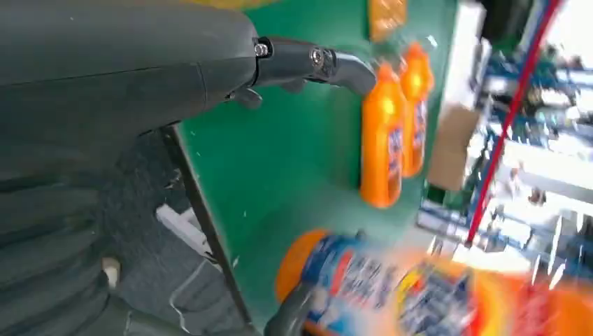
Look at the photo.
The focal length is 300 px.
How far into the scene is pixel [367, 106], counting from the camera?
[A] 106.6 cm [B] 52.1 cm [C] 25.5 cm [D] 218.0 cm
B

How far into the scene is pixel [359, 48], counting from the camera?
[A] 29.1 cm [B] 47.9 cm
B

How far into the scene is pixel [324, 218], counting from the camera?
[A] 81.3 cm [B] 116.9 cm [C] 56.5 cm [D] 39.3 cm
C

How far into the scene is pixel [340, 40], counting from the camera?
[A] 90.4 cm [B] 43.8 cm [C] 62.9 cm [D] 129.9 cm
B

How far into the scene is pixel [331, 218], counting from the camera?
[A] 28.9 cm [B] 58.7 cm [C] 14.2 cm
B

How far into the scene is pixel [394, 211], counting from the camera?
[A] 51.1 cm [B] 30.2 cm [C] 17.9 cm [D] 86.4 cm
D

